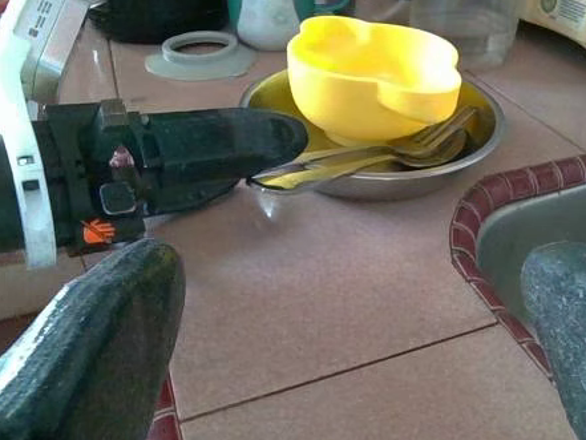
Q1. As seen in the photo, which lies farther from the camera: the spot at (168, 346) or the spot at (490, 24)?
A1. The spot at (490, 24) is further away.

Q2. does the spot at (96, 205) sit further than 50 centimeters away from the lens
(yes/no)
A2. no

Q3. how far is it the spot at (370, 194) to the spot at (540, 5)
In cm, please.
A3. Around 29.0 centimeters.

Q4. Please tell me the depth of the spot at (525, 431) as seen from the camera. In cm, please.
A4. The depth is 19.0 centimeters.

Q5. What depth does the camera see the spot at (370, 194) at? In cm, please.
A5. Approximately 29.6 centimeters.

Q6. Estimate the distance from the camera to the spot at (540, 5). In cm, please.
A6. That's 45.5 centimeters.

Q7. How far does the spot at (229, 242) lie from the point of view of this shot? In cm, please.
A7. Looks like 27.9 centimeters.

